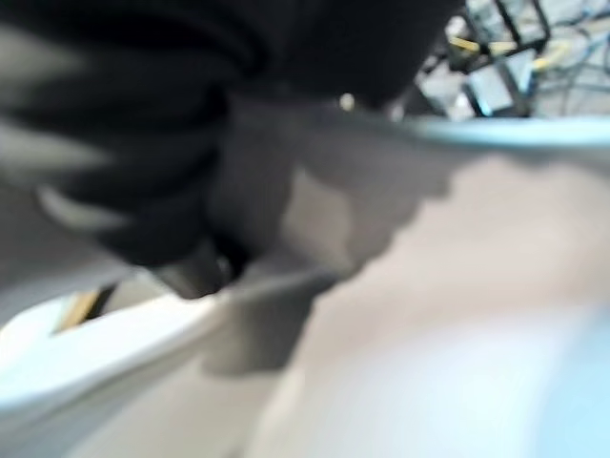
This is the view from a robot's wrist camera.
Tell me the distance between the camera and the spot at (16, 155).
51 mm
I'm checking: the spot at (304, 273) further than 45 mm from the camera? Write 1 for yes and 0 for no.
1
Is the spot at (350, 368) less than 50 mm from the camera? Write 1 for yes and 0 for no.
0
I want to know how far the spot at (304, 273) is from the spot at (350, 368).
35 mm
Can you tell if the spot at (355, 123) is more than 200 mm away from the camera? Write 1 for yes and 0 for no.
0
